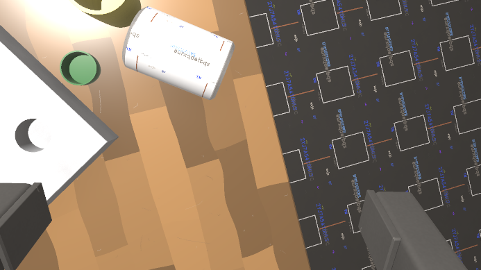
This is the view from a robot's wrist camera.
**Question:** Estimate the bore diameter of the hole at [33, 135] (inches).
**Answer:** ~1.4 in

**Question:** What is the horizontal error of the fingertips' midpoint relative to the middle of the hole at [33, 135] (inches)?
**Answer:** ~7.3 in

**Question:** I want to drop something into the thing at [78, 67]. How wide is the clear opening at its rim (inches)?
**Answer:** ~1.5 in

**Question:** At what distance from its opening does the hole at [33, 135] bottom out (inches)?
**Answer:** ~1.0 in

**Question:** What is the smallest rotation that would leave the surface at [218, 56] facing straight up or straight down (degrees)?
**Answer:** ~16 degrees

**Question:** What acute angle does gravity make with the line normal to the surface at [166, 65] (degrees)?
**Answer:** ~32 degrees

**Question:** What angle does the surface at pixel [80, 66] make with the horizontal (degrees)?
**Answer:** ~0 degrees

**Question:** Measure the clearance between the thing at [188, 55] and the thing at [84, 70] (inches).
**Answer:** ~1.4 in

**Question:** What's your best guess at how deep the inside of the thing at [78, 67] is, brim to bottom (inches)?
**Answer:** ~0.7 in

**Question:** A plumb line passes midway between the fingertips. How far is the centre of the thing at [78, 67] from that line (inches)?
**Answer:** ~6.4 in

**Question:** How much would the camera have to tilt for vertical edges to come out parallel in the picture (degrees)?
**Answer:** ~81 degrees

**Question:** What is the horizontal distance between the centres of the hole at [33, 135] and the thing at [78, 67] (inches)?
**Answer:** ~3.3 in

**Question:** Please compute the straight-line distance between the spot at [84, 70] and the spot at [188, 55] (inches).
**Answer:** ~5.7 in

